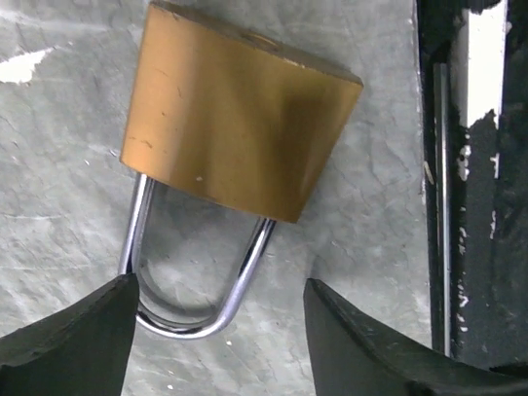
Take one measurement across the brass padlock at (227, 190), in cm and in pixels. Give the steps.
True span ≈ 5.4 cm
Opposite edges: (122, 149), (297, 218)
Span in the image = √((297 − 122)² + (218 − 149)²) = 188 px
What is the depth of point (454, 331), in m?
0.159
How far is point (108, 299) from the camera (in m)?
0.115
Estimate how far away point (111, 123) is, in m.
0.132
